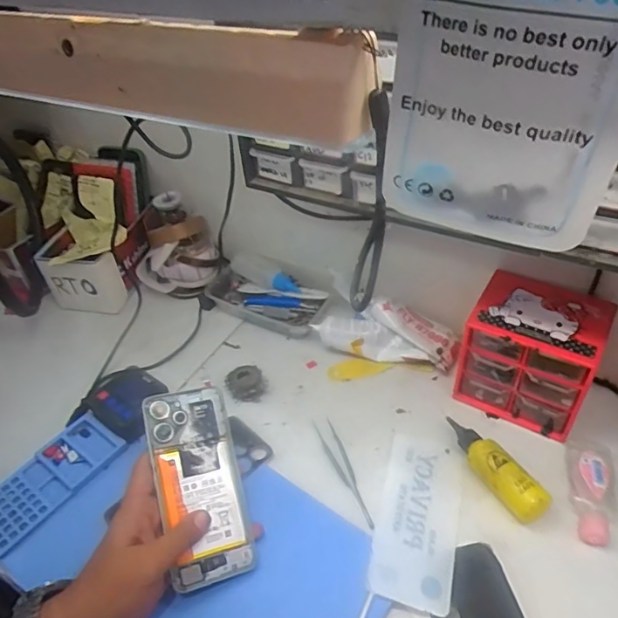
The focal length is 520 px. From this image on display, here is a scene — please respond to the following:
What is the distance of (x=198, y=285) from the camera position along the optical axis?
78.6 centimetres

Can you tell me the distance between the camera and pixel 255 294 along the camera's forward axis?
74.0 cm

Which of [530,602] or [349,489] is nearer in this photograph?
[530,602]

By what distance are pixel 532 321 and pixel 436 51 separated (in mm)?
395

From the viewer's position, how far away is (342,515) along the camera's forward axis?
497 millimetres

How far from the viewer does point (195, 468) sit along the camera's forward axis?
1.586 feet

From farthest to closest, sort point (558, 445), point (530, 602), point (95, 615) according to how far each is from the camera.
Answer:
point (558, 445) > point (530, 602) > point (95, 615)

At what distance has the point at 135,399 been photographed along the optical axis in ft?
1.91

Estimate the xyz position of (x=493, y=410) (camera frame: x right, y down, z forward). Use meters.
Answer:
(0.205, 0.113, 0.581)

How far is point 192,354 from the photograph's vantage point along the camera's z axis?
2.281 ft

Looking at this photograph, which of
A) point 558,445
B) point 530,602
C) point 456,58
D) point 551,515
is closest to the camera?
point 456,58

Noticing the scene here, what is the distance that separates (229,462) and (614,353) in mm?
422

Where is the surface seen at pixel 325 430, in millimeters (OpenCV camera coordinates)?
(18, 135, 582)

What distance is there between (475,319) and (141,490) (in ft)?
1.16

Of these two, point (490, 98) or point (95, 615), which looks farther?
point (95, 615)

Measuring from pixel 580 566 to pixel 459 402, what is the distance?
19.0cm

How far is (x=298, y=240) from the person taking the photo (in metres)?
0.73

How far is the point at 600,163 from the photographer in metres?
0.18

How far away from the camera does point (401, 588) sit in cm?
44.5

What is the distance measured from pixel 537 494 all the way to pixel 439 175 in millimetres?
380

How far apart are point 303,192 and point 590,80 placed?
0.36 m

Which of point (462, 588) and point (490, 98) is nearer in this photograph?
point (490, 98)

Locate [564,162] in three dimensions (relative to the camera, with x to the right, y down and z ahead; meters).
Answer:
(0.088, -0.050, 0.180)
